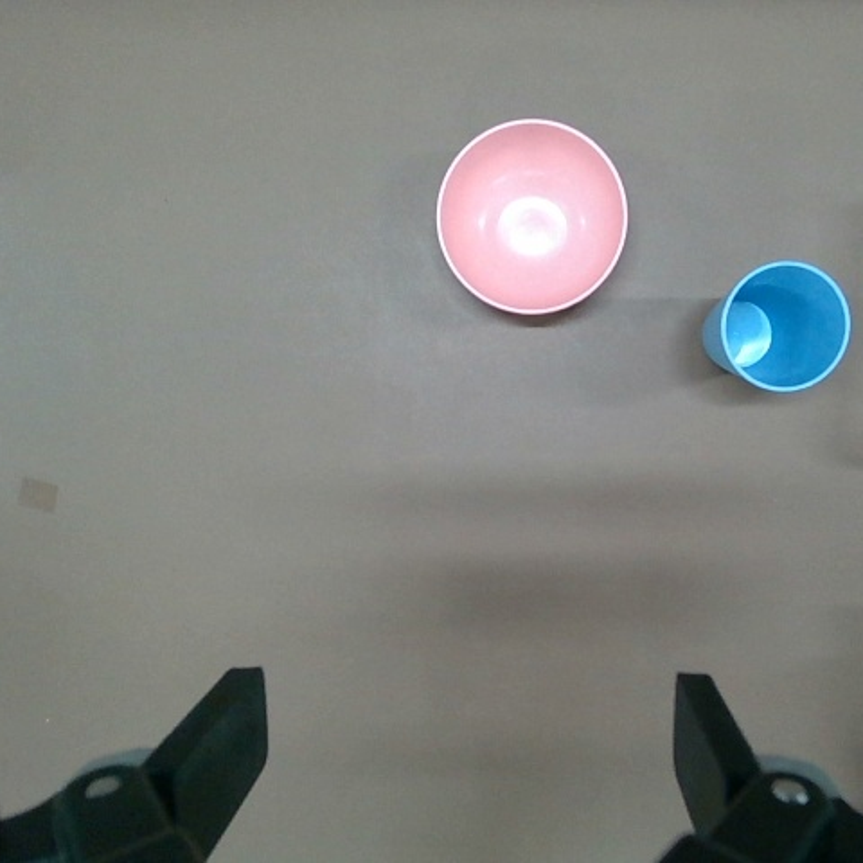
depth reading for the bowl at (531,198) (centimetres): 53.0
the bowl at (531,198) width across (centimetres): 13.7
